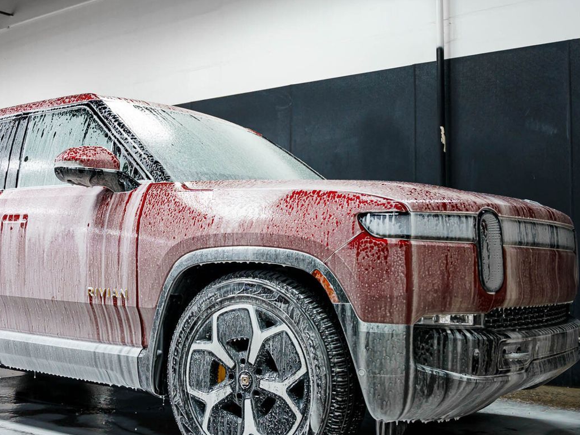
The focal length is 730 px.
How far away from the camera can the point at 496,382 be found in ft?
8.65

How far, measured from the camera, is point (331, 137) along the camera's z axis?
7.74m

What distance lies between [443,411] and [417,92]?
16.2ft

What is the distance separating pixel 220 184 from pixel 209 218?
215 millimetres

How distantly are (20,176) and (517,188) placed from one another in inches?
173

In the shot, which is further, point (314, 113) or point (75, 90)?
point (75, 90)

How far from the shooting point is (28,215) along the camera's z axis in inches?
140

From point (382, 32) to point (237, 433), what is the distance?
559 centimetres

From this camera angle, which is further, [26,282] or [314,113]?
[314,113]

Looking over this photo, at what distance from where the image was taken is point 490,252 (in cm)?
274

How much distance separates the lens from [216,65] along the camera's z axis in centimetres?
899

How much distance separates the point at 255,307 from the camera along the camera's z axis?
2785 millimetres

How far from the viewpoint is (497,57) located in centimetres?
679

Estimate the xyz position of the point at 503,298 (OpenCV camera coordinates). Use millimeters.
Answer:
(788, 301, 2761)

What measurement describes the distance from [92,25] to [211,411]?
8.79m

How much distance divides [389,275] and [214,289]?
761mm

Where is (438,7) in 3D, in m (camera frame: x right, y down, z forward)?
(1.39, -1.98, 7.13)

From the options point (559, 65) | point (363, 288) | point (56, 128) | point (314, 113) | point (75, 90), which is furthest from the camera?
point (75, 90)

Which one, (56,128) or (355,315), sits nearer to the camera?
(355,315)

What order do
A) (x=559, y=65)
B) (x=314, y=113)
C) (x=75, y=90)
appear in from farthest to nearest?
(x=75, y=90)
(x=314, y=113)
(x=559, y=65)

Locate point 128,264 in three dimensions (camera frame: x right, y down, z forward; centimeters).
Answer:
(-70, 21, 314)

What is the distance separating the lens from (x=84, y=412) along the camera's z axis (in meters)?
4.21

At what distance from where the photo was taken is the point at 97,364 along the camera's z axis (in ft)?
10.6
